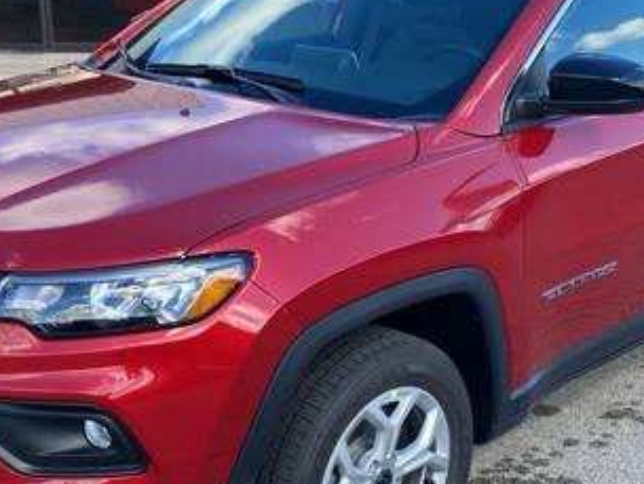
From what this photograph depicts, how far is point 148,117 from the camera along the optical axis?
3121 mm

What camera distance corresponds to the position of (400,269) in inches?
108

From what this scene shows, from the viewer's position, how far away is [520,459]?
3887 mm

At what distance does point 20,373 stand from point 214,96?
1.27 metres

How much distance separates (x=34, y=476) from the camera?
239 cm

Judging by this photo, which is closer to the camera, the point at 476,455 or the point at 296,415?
the point at 296,415

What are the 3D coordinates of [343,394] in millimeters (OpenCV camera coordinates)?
(51, 368, 2656)

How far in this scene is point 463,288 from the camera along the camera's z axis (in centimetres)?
292

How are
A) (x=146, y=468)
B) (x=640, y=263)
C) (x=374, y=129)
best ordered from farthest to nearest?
(x=640, y=263), (x=374, y=129), (x=146, y=468)

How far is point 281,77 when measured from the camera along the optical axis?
3.42 m

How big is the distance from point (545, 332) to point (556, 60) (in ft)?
2.66

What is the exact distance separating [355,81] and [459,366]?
90 cm

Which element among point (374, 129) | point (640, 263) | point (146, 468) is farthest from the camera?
point (640, 263)

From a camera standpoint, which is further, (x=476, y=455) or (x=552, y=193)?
(x=476, y=455)

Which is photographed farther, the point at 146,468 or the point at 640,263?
the point at 640,263

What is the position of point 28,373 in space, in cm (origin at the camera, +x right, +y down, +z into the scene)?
(-62, 28, 232)

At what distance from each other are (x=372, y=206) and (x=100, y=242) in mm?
684

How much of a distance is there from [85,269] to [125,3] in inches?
488

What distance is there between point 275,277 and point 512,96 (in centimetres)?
106

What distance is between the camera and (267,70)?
350 cm

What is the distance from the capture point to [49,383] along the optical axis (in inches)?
91.2

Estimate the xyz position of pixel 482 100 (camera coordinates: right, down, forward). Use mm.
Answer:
(444, -389, 3093)

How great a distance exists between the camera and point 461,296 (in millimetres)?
3005
